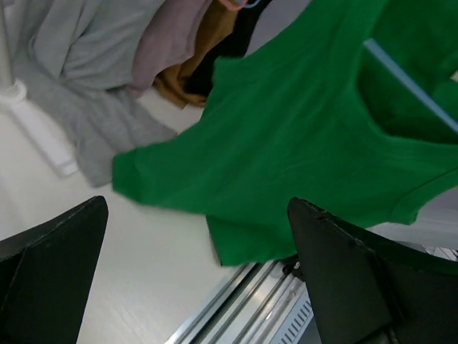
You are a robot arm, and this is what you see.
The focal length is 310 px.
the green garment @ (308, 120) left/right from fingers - 10.5 centimetres right
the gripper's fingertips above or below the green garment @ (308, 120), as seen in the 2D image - below
